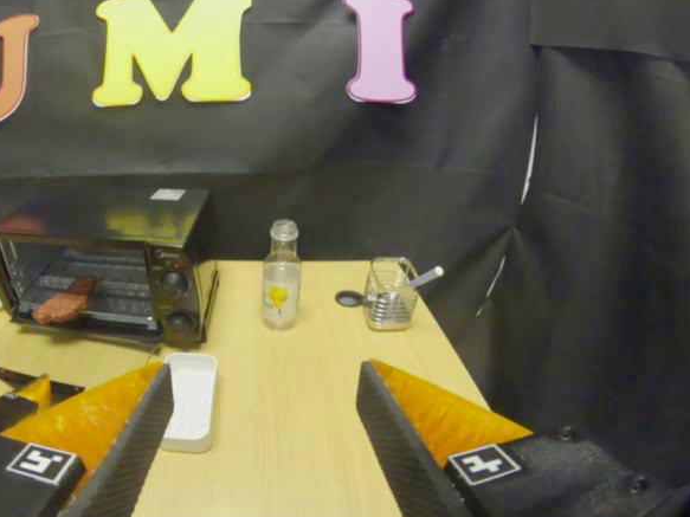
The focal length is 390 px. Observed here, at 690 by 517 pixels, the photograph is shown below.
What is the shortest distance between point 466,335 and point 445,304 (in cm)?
18.1

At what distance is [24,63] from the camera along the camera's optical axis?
47.9 centimetres

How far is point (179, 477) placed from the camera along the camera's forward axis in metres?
0.30

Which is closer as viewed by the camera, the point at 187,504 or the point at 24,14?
the point at 187,504

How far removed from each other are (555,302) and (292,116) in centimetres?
78.4

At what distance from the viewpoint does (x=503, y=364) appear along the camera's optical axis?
1.00 meters

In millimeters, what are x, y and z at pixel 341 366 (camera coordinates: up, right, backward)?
(-170, 1, -515)

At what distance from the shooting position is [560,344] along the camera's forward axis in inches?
31.80

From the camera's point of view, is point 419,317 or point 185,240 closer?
point 185,240

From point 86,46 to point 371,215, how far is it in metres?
0.77

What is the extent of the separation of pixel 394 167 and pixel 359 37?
13.06 inches

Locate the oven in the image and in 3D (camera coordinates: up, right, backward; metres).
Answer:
(104, 262), at (-0.015, -0.413, -0.566)

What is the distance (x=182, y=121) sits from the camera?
67.8cm

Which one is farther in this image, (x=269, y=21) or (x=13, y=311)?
(x=269, y=21)

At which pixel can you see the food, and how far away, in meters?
(63,305), 0.445 meters

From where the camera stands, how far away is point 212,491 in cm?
29.6

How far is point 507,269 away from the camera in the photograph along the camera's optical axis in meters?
1.00

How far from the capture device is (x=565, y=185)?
0.78 meters

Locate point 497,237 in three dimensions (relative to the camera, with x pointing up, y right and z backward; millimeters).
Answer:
(55, 418, -972)
